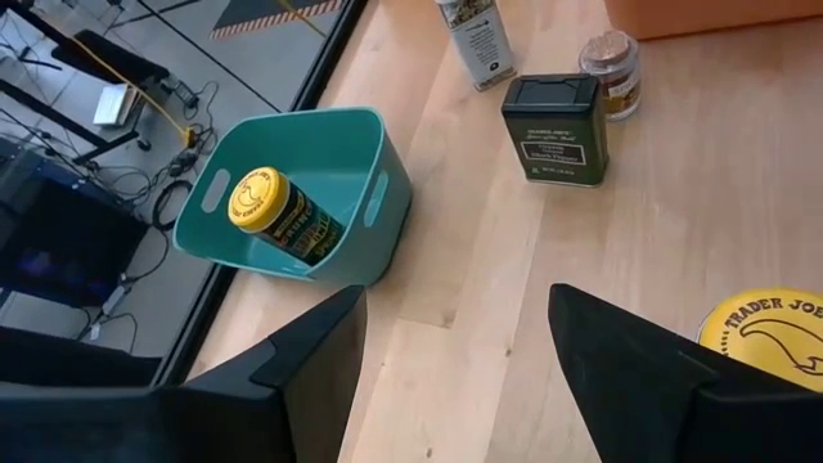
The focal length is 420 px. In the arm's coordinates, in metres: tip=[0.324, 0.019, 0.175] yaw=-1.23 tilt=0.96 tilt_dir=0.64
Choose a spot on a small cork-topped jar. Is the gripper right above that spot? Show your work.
Small cork-topped jar: pixel (610, 57)
Where the gripper would land: (549, 411)
Gap right in the picture ≈ 0.086 m
Gap up in the picture ≈ 0.208 m
Picture right, in the arm's axes = (cos(yaw), sin(yaw)) = (cos(-1.23), sin(-1.23)) = (0.334, -0.942)
Picture up, in the arm's axes = (-sin(yaw), cos(yaw)) = (0.942, 0.334)
Move = gap right × picture right + gap up × picture up = 0.086 × (0.334, -0.942) + 0.208 × (0.942, 0.334) = (0.225, -0.012) m
Target = tip + move = (0.324, 0.019) + (0.225, -0.012) = (0.549, 0.007) m
Length of the move = √(0.225² + (-0.012)²) = 0.225 m
Lined up (within 0.02 m)? 0.225 ≥ 0.02, so no
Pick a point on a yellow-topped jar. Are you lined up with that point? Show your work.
Yellow-topped jar: pixel (273, 211)
Where the gripper would land: (549, 411)
Gap right in the picture ≈ -0.153 m
Gap up in the picture ≈ 0.126 m
Picture right, in the arm's axes = (cos(yaw), sin(yaw)) = (cos(-1.23), sin(-1.23)) = (0.334, -0.942)
Picture up, in the arm's axes = (-sin(yaw), cos(yaw)) = (0.942, 0.334)
Move = gap right × picture right + gap up × picture up = -0.153 × (0.334, -0.942) + 0.126 × (0.942, 0.334) = (0.068, 0.186) m
Target = tip + move = (0.324, 0.019) + (0.068, 0.186) = (0.392, 0.205) m
Length of the move = √(0.068² + 0.186²) = 0.198 m
Lined up (within 0.02 m)? 0.198 ≥ 0.02, so no
